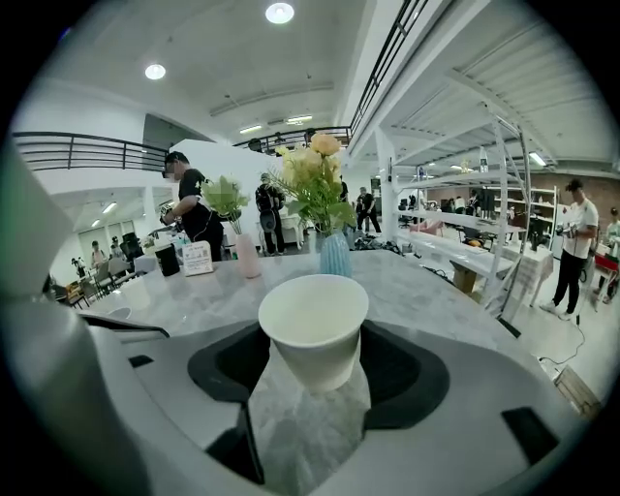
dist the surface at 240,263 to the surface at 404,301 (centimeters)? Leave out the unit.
40.4

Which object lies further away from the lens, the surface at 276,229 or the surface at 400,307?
surface at 276,229

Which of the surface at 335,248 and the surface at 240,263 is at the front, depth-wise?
surface at 335,248

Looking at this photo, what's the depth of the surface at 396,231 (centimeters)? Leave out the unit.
252.5

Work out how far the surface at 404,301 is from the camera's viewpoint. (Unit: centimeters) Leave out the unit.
22.7

